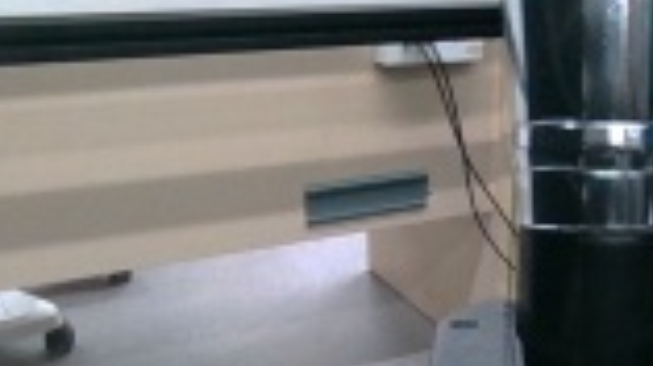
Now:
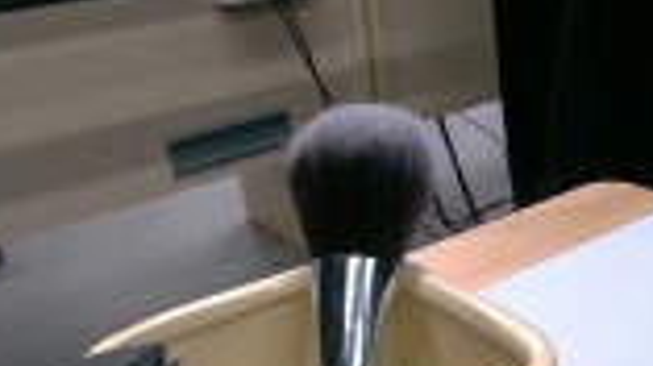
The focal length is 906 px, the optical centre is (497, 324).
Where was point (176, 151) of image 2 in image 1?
[313, 201]
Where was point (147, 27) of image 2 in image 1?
[306, 78]
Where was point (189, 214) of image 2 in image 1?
[311, 258]
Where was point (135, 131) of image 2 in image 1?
[277, 176]
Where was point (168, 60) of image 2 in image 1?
[320, 112]
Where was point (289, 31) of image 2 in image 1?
[442, 97]
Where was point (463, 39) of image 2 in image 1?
hidden
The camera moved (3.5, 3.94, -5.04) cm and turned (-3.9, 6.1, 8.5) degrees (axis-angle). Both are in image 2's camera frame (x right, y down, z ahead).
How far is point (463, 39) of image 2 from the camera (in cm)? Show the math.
Match in image 1: hidden, so can't triangulate
Estimated depth ≈ 164.3 cm
